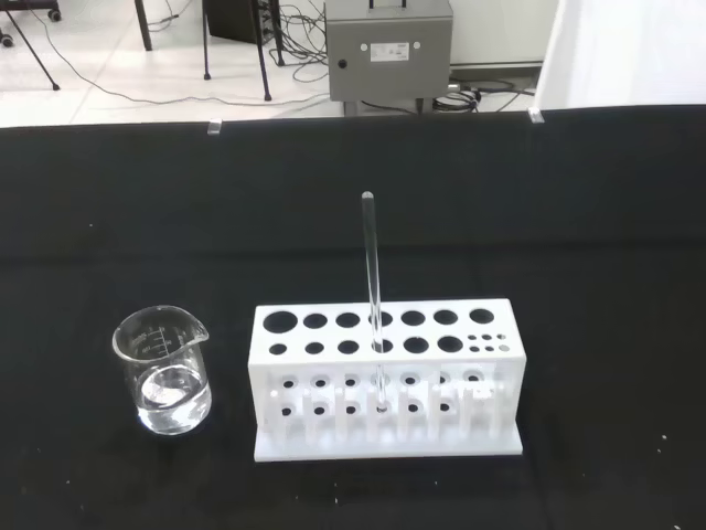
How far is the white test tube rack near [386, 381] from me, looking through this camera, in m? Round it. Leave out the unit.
0.58

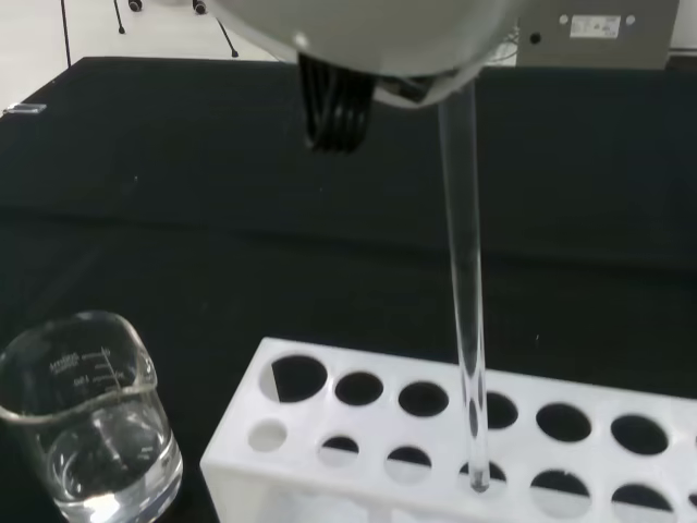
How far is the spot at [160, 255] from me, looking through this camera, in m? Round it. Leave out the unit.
0.53

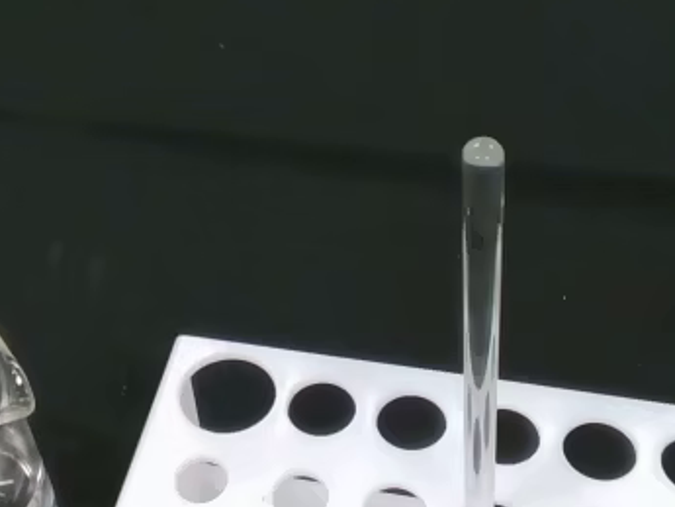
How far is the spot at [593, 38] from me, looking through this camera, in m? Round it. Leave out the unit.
0.64

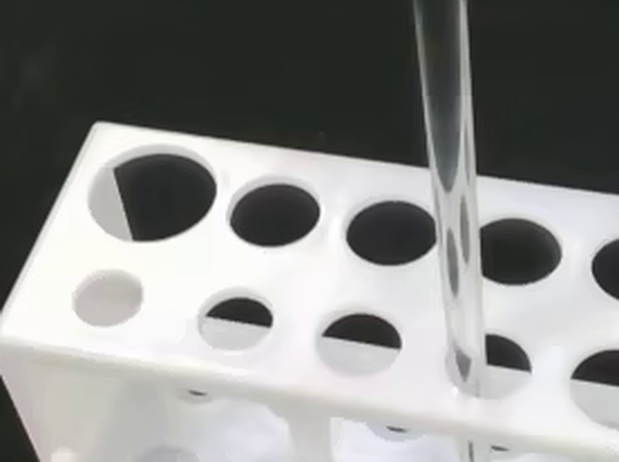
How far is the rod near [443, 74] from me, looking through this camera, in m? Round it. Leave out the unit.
0.21

